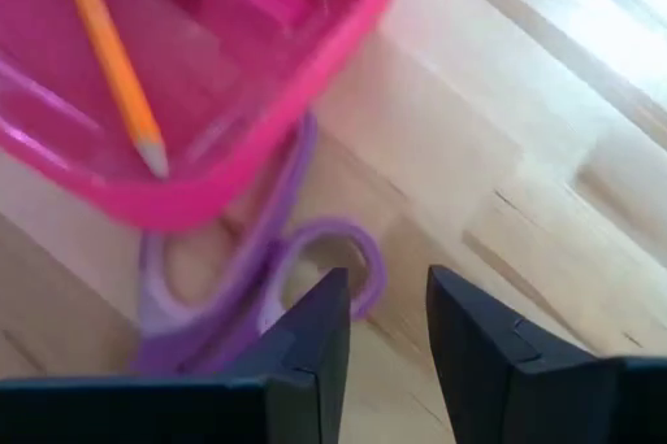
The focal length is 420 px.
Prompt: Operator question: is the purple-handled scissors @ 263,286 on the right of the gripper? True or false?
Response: false

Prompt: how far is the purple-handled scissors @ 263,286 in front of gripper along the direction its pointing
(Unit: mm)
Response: 15

